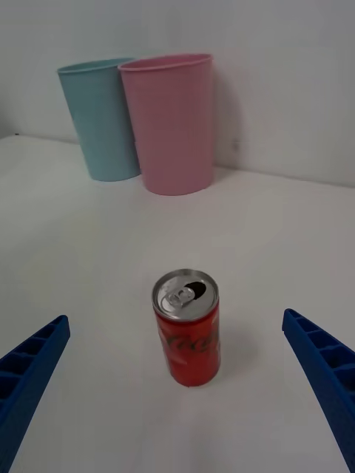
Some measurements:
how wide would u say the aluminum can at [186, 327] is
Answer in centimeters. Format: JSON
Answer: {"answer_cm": 4.9}
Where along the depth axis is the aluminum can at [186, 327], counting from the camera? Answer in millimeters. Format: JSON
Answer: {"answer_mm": 210}
